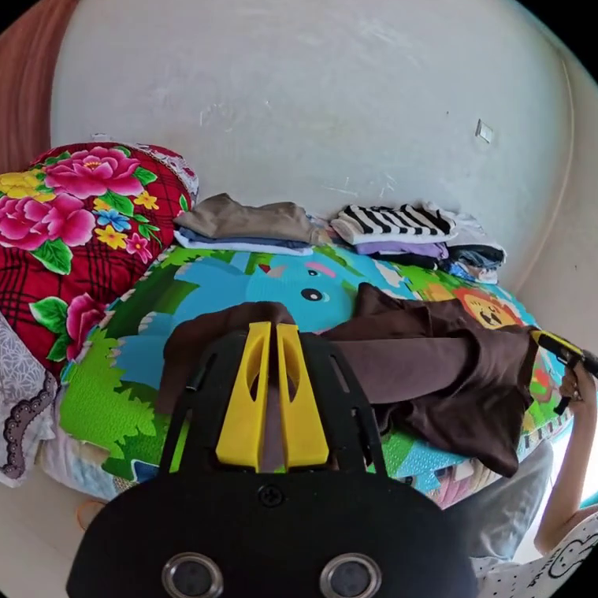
| the point at <175, 236> camera distance | 25.0 inches |
| the point at <228, 301> distance from viewpoint | 19.2 inches |
| the point at <221, 214> distance from viewpoint | 31.4 inches |
